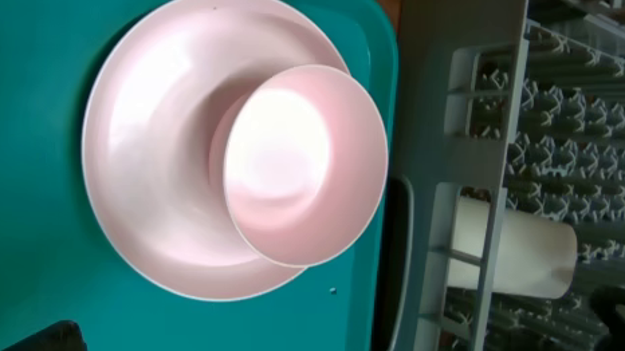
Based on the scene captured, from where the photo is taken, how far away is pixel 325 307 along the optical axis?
1.131 ft

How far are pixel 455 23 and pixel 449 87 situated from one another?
1.79 inches

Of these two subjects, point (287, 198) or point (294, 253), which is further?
point (287, 198)

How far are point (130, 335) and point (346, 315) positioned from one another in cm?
17.4

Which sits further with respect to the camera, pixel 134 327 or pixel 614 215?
pixel 614 215

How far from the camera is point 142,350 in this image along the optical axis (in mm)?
263

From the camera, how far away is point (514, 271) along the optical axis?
0.323 meters

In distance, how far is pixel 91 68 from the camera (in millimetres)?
232

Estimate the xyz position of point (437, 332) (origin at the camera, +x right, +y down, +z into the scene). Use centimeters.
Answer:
(9.5, 12.0, 33.1)

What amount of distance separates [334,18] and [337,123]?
7.9 centimetres

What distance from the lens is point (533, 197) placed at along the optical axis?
457 mm

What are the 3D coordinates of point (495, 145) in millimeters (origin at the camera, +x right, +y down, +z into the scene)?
(120, -20, 293)

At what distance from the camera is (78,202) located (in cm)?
23.4

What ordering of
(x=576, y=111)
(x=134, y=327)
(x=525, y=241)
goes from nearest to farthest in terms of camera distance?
(x=134, y=327)
(x=525, y=241)
(x=576, y=111)

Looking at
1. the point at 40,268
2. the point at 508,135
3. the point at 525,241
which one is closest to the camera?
the point at 40,268

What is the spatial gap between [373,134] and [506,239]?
4.95 inches

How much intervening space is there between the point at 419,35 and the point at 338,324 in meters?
0.239

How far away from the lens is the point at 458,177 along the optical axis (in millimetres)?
313

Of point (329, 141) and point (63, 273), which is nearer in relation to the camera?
point (63, 273)

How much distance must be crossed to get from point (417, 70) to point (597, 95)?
0.293m

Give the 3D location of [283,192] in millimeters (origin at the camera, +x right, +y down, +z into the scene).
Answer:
(-20, 12, 299)

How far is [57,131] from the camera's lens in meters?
0.225

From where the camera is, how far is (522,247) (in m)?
0.320
